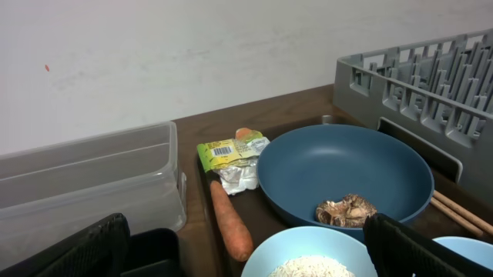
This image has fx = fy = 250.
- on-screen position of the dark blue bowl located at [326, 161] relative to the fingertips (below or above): Above.
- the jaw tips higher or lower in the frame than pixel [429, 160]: Lower.
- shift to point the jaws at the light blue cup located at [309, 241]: Right 58 mm; down 118 mm.
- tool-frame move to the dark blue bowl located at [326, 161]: Right 119 mm; down 128 mm; forward 257 mm.
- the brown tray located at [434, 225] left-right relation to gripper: Right.
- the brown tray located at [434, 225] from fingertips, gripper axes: Right 205 mm; down 134 mm; forward 133 mm.
